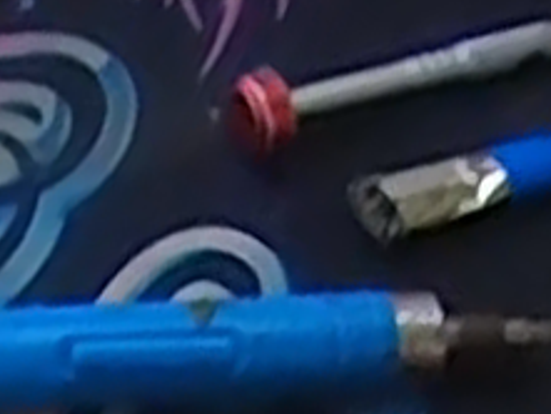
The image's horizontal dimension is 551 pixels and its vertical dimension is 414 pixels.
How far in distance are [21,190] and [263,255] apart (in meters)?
0.053

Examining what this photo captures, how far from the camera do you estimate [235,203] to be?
387 millimetres

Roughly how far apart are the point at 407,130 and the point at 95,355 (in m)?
0.096

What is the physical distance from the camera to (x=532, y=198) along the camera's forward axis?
38.6 centimetres

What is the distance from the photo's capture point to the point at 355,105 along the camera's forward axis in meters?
0.399

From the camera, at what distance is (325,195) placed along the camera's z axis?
1.265 ft

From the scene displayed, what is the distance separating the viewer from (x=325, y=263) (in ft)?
1.229

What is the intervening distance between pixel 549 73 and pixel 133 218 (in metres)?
0.103

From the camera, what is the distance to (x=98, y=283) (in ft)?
1.244

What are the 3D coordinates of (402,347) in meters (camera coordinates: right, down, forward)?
(0.023, 0.026, 0.352)

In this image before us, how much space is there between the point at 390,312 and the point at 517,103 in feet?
0.282

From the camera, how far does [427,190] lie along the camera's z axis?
38.4 cm

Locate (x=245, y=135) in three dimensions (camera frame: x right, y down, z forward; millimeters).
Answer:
(-6, -15, 391)

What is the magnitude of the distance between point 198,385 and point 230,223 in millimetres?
48

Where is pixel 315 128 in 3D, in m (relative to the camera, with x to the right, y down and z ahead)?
(0.008, -0.017, 0.393)

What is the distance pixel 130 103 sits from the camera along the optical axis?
40.6 centimetres

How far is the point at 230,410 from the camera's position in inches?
13.74
